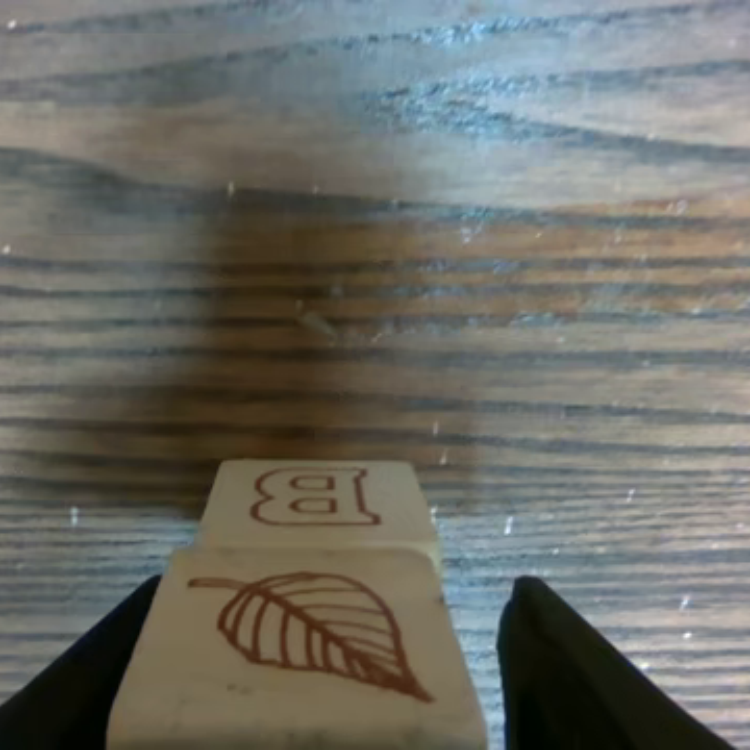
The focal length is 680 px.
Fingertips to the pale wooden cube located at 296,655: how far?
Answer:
3.3 cm.
